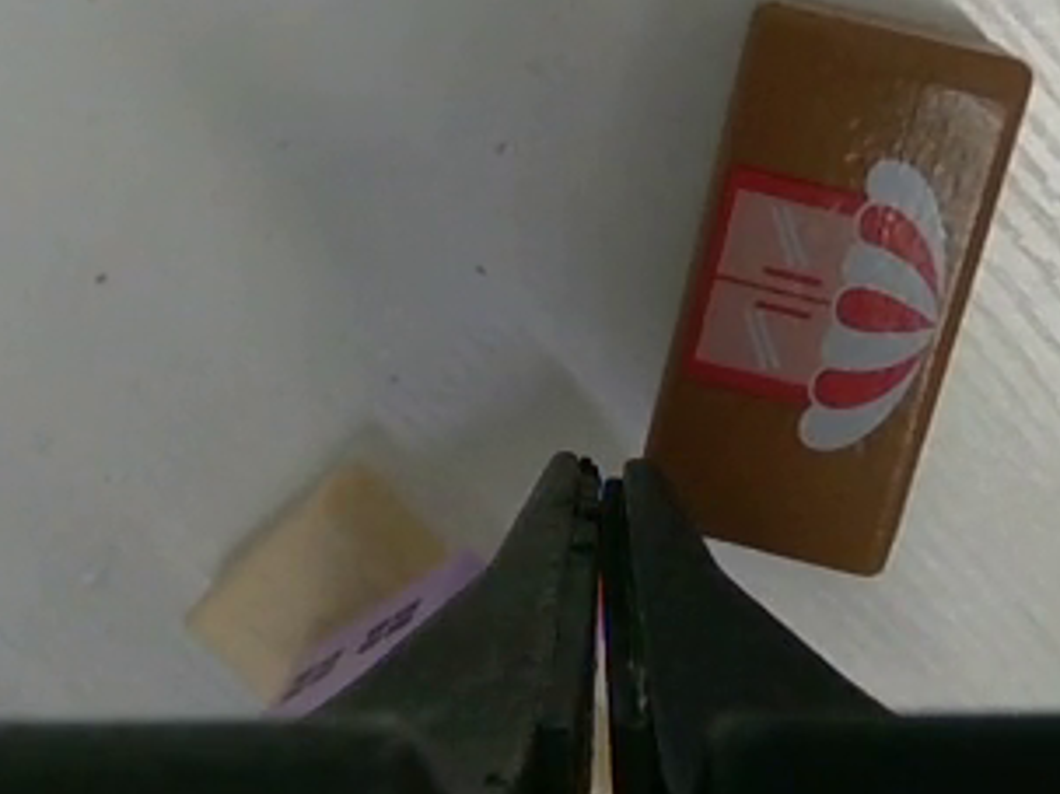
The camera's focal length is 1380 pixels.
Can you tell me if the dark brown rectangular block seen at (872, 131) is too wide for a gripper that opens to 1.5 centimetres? Yes
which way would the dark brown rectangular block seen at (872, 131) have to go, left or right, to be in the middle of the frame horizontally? Left
